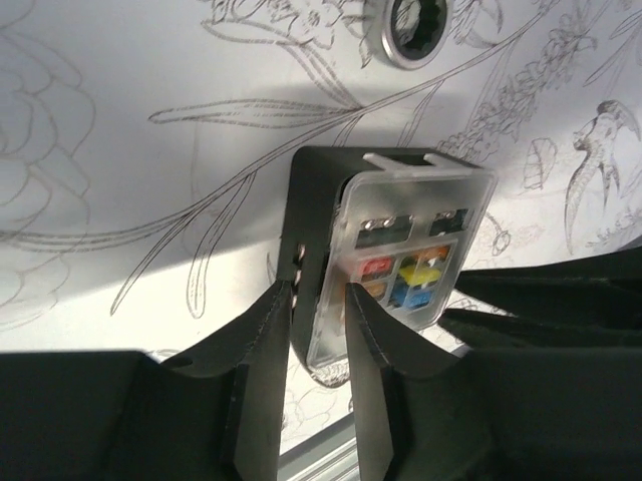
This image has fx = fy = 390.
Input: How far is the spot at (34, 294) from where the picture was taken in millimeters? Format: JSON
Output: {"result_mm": 125}
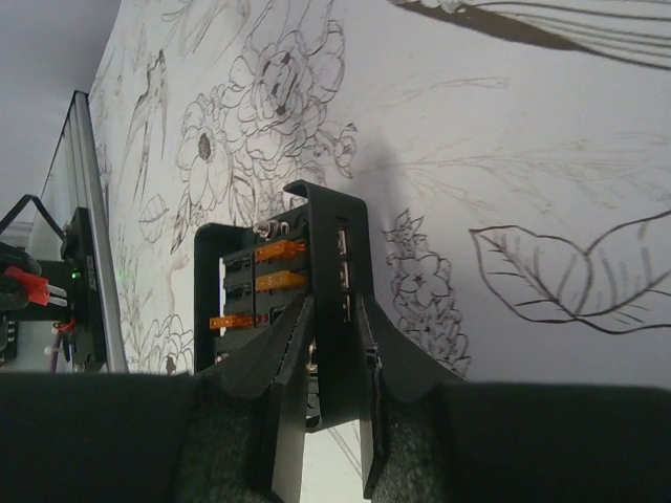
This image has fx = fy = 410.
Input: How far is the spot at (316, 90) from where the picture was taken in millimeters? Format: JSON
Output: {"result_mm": 203}
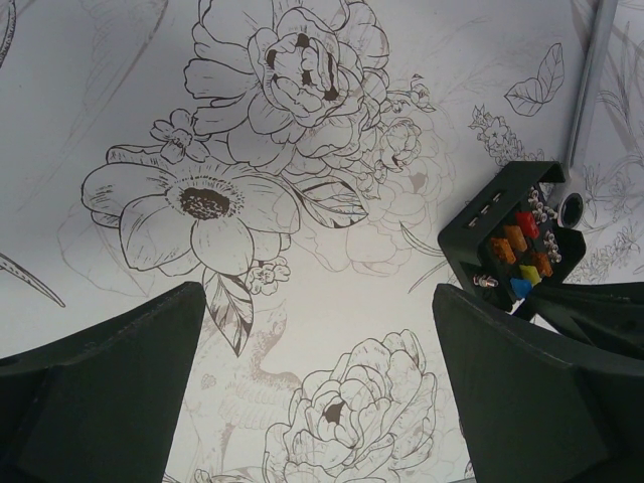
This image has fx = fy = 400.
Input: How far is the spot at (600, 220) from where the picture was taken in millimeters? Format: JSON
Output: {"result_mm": 348}
